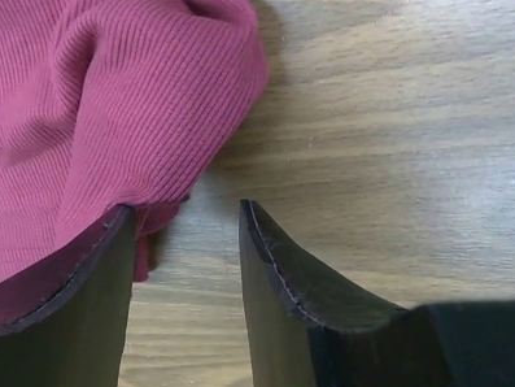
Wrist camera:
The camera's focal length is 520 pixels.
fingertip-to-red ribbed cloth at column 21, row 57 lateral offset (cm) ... 5 left
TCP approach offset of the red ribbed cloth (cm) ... 5
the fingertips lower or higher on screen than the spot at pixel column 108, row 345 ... higher
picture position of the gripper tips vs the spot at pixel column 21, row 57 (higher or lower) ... lower
